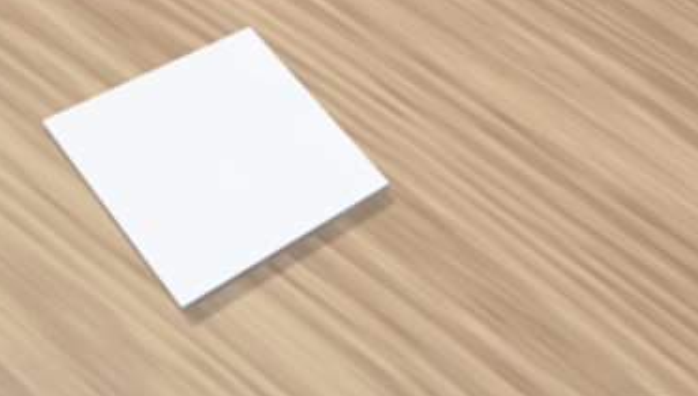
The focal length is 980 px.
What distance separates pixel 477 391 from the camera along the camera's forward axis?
18.4 centimetres

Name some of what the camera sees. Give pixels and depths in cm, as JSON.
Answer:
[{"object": "tile", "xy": [214, 166], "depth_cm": 19.8}]

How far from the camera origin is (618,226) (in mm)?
209

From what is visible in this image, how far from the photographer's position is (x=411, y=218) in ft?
0.664

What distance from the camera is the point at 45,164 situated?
0.197 metres
